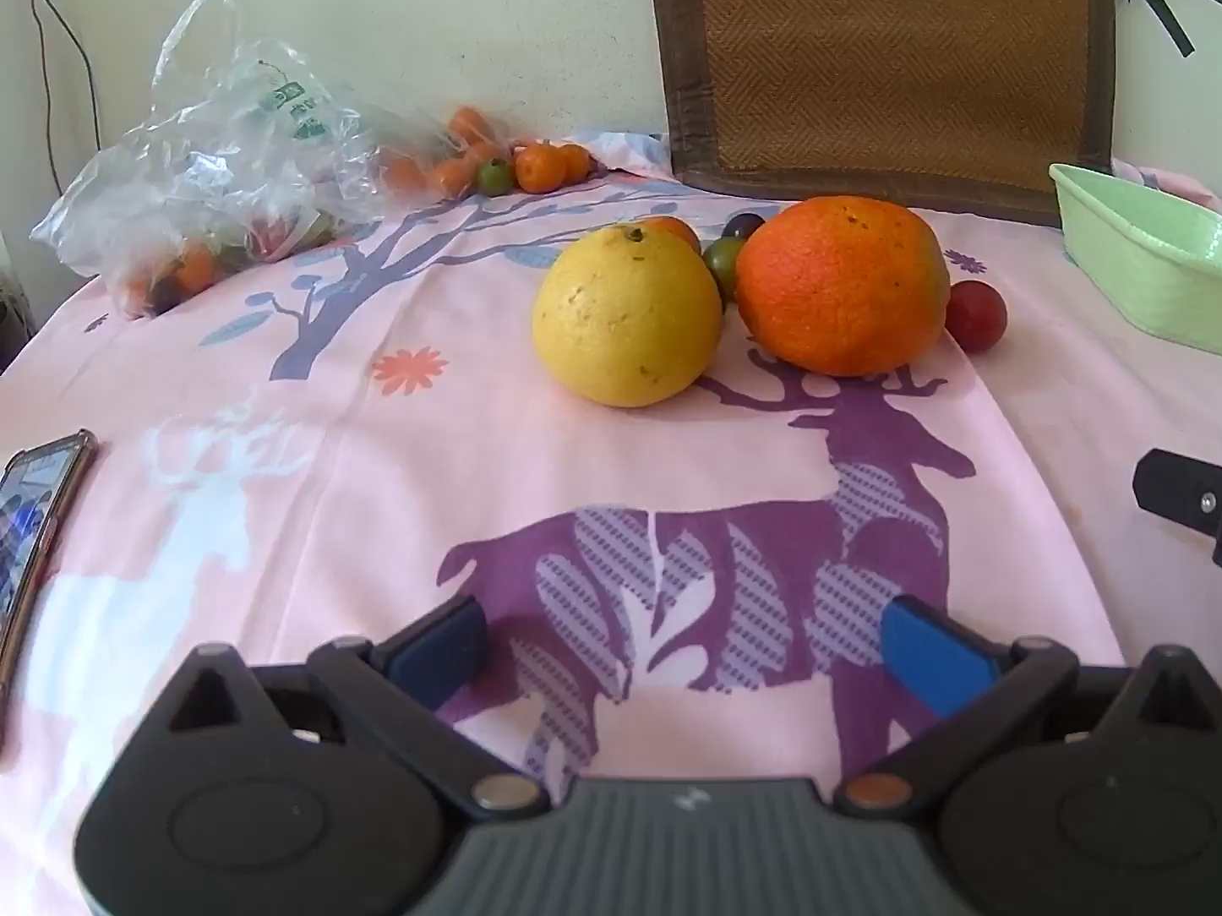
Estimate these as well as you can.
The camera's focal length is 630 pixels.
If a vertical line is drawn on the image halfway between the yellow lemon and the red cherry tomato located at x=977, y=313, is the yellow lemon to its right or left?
Left
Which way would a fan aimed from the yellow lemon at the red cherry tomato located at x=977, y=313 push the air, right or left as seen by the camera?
Right
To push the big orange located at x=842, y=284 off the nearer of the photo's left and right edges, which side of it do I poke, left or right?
Left
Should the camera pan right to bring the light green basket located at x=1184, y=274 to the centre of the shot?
Yes
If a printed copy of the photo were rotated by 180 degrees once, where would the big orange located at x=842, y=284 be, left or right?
Left
